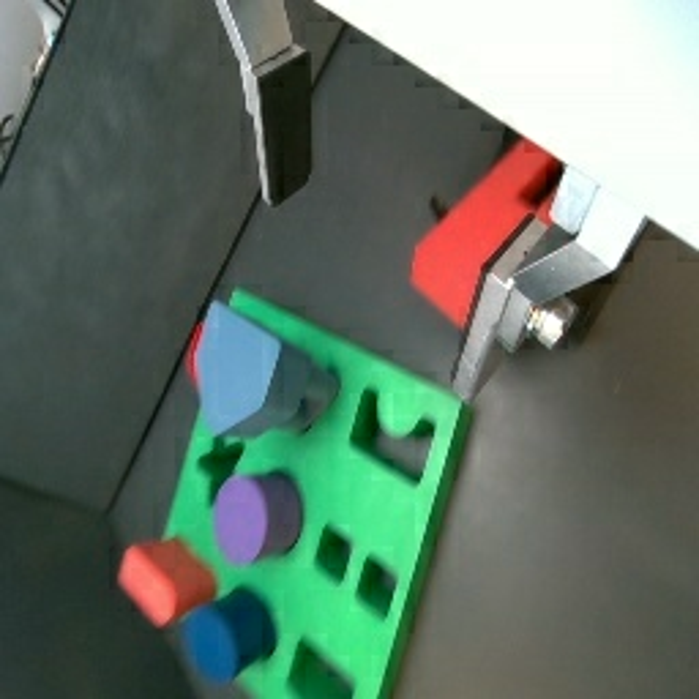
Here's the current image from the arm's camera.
Reading the photo row by row from the top, which of the grey-blue pentagonal peg or the purple cylinder at [255, 517] would you reach first? Answer: The grey-blue pentagonal peg
Trimming the image upward from its lower edge, which of the purple cylinder at [255, 517] or the grey-blue pentagonal peg is the last to be trimmed off? Answer: The grey-blue pentagonal peg
